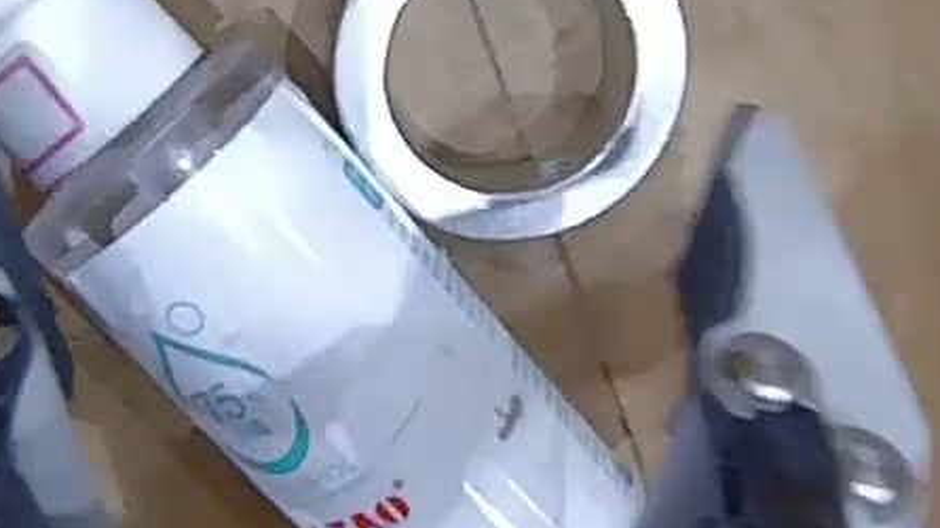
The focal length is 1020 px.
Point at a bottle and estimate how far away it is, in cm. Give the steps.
Location: (210, 218)
Opposite edges: (122, 344), (349, 151)
Span in pixels = √((349 - 122)² + (344 - 151)²) = 298 px
True span ≈ 3.5 cm
Depth = focal length × true span / span in pixels = 1020 × 3.5 / 298 = 12.0 cm
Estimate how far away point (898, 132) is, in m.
0.16
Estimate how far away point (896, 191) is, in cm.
16.5
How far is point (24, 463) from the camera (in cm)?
8.4
